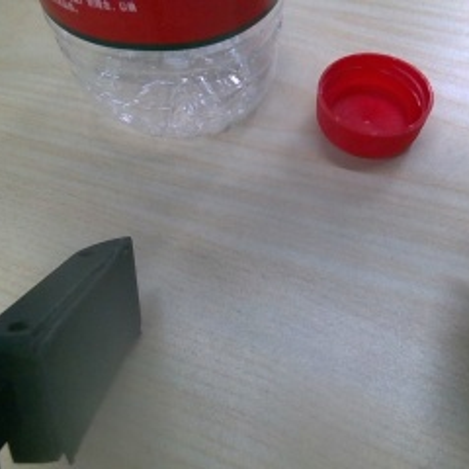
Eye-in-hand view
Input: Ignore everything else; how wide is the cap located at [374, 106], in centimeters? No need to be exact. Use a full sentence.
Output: Side to side, the width of the cap located at [374, 106] is about 3 centimeters.
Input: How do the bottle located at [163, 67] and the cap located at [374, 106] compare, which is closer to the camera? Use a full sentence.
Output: Out of the bottle located at [163, 67] and the cap located at [374, 106], closest to the camera is the bottle.
